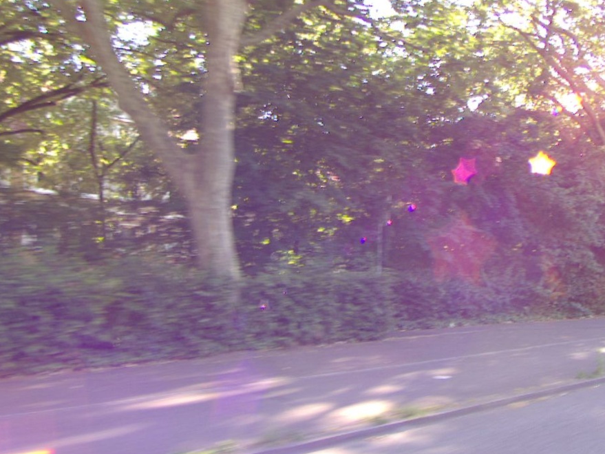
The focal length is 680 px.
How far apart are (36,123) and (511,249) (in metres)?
18.8

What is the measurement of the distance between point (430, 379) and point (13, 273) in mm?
5496

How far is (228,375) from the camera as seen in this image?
859 cm

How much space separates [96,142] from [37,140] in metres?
3.59

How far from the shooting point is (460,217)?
17.5 m

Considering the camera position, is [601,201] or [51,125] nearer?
[601,201]

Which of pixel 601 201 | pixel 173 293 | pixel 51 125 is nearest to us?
pixel 173 293

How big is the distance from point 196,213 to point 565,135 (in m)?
14.5

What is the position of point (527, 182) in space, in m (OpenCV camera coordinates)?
(6.04, -1.14, 18.39)

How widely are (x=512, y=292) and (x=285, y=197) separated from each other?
8.56 meters

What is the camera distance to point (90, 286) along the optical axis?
9.17 m

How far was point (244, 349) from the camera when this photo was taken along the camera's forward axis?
1056cm

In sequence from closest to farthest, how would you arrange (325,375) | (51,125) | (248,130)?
(325,375), (248,130), (51,125)

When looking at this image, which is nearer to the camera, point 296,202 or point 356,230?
point 296,202

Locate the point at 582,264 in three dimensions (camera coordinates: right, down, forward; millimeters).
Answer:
(8172, 1073, 19852)

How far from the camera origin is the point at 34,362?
859 cm

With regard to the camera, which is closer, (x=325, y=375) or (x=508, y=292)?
(x=325, y=375)

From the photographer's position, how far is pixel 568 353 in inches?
439

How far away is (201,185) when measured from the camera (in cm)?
1079

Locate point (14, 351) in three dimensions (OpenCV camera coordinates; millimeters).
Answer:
(-3605, 1506, 8509)

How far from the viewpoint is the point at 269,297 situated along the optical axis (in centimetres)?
1134

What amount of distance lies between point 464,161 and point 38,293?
12388mm

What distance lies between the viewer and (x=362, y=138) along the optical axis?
16.0 metres
